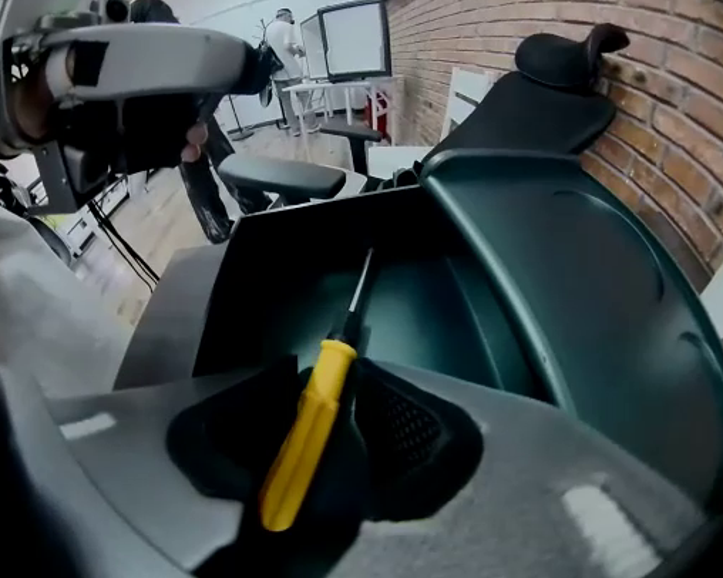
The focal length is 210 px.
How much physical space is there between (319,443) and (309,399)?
0.022m

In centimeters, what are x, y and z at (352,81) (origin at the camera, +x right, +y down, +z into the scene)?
(-0.7, -125.2, 95.6)

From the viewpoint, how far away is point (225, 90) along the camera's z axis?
51mm

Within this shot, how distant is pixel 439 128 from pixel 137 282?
215.6cm

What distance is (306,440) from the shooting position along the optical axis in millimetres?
91

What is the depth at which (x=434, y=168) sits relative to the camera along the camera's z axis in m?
0.103

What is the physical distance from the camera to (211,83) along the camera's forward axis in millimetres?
46

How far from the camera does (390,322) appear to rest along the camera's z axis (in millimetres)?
133

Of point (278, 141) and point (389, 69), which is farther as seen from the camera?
point (278, 141)

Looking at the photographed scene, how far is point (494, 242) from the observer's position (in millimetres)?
78

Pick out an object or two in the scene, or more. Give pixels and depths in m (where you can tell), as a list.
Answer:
- open green box [554, 282]
- yellow-handled screwdriver [305, 434]: 0.092 m

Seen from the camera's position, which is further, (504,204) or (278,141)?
(278,141)

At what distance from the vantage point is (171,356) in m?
0.118

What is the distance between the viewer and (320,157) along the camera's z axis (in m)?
1.926

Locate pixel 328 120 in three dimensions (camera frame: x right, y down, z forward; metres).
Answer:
(-0.423, -2.489, 2.566)

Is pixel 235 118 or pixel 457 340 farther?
pixel 235 118

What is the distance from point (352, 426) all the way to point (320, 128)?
87.1 centimetres

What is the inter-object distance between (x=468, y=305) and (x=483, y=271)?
6.7cm
